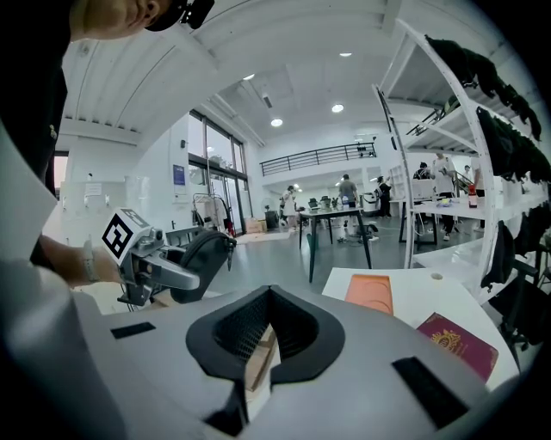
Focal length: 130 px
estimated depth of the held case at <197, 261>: 0.6 feet
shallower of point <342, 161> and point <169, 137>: Point <169, 137>
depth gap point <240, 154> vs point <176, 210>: 9.2 feet
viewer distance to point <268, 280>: 5.1 feet
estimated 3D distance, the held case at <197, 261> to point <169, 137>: 12.1 feet
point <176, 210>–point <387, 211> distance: 21.4 feet
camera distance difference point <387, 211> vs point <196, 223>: 3.3 feet
